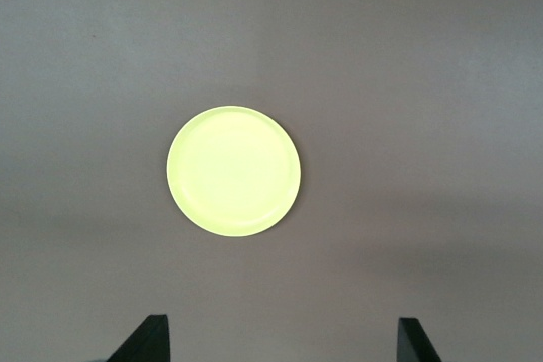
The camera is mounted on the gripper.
axial distance tip to the yellow plate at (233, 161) = 39.8 cm.
the yellow plate left/right of gripper = Left.
the yellow plate height off gripper centerline, wrist view = 4.8 cm up.
